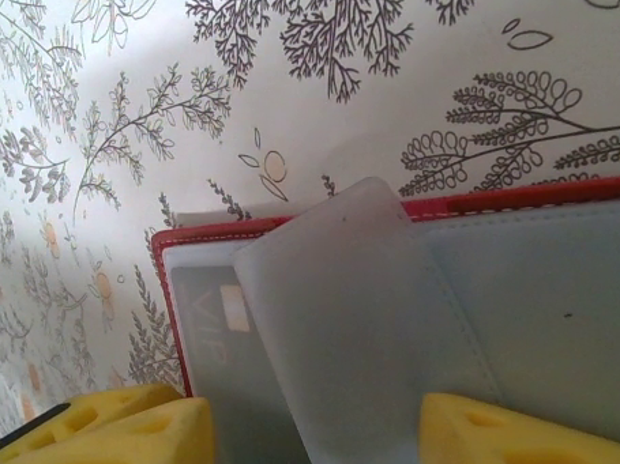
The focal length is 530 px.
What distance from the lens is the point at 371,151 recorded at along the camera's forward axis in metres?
0.099

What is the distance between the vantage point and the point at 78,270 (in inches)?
9.16

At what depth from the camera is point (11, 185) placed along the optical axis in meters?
0.284

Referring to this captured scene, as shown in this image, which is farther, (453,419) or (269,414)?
(269,414)

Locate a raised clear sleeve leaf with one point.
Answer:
(349, 340)

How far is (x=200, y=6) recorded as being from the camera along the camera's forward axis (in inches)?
5.03

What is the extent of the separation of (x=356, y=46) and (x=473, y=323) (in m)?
0.053

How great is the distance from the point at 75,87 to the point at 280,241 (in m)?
0.138

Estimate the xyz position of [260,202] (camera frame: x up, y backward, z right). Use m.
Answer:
(0.007, -0.127, -0.012)

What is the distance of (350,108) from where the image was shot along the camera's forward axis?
0.100 m

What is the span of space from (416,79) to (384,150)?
0.014 metres

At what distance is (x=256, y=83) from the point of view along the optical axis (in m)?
0.118

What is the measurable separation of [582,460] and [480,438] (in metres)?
0.013

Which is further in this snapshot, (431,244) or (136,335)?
(136,335)

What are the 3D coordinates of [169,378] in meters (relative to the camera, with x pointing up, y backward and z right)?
(-0.051, -0.187, -0.049)

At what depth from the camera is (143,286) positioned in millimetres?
186

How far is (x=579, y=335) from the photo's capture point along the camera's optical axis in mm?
75

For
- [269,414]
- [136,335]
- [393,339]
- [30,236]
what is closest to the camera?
[393,339]
